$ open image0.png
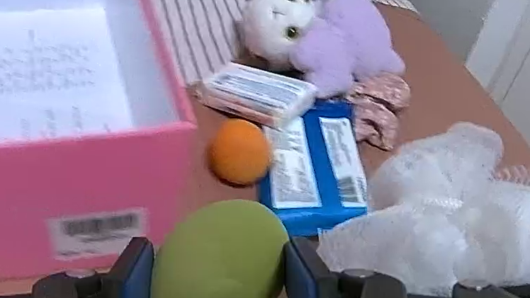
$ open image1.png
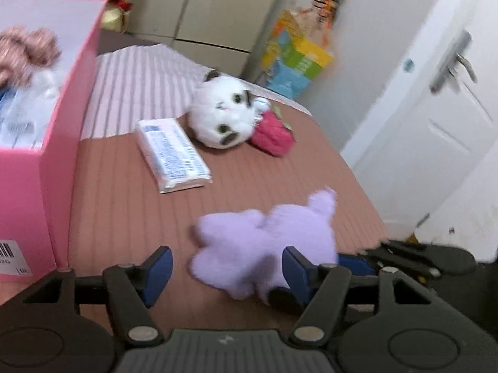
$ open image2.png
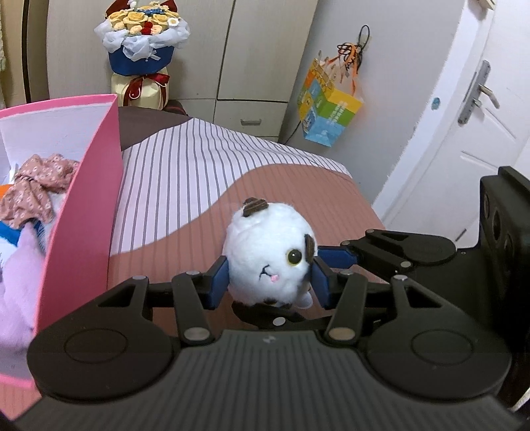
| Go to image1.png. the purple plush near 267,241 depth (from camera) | 17.5 centimetres |
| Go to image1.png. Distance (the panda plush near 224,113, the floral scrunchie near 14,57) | 19.5 centimetres |
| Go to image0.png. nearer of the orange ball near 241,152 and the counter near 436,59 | The orange ball |
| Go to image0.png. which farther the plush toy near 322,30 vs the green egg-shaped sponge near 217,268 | The plush toy |
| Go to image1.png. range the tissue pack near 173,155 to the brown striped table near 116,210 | 6.6 centimetres |
